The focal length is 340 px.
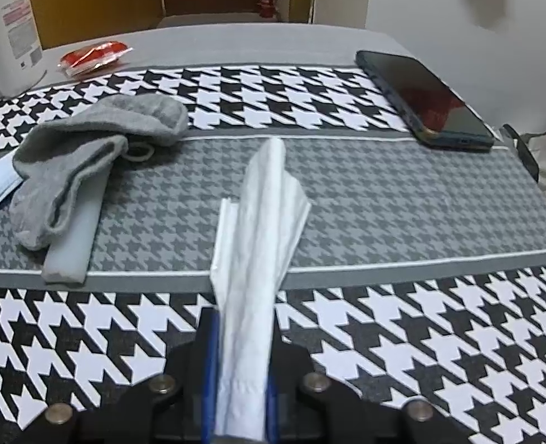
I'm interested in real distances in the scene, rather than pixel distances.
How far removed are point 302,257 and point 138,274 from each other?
0.075 meters

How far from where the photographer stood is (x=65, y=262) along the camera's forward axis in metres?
0.132

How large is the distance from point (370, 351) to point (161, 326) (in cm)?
8.5

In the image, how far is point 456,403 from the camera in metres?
0.110

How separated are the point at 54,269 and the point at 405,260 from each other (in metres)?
0.165

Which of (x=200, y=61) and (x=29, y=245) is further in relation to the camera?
(x=200, y=61)

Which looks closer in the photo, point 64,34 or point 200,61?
point 200,61

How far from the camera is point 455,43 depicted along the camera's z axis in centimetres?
111.3

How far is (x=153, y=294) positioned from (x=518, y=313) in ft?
0.590

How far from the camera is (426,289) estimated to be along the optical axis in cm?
14.7

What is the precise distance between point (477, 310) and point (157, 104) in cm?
21.0

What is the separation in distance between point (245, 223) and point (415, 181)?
0.419 feet

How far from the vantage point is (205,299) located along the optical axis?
0.451 ft

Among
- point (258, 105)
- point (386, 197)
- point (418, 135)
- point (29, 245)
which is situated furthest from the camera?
point (258, 105)

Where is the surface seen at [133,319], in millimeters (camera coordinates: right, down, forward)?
(-57, 40, 128)

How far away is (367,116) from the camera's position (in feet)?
0.818

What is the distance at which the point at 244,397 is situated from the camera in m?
0.076

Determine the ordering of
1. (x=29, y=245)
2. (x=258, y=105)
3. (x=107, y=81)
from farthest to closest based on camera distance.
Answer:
1. (x=107, y=81)
2. (x=258, y=105)
3. (x=29, y=245)

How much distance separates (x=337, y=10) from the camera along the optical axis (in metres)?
1.336

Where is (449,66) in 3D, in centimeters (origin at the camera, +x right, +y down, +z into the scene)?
(75.5, -64.8, 119.1)

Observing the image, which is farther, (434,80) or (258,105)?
(434,80)

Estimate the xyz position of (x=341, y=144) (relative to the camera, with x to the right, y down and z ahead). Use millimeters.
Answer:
(46, -51, 219)

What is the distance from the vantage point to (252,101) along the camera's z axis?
253 millimetres
